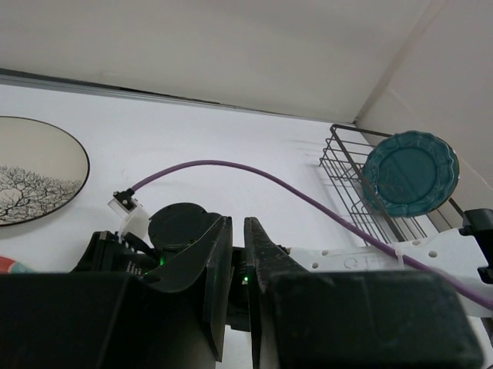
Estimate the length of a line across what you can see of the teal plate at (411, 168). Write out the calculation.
Physical size ≈ 19.7 cm
Edge pixels: (391, 136), (436, 209)
Apparent size = √((436 − 391)² + (209 − 136)²) = 86 px
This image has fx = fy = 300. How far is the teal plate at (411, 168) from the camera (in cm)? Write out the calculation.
Distance from the camera = focal length × physical size / apparent size = 300 × 19.7 / 86 = 68.7 cm
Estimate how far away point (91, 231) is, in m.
0.425
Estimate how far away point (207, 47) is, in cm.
67.1
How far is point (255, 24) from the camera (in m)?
0.669
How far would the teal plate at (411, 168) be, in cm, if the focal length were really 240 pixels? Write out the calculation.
Distance from the camera = focal length × physical size / apparent size = 240 × 19.7 / 86 = 55.0 cm
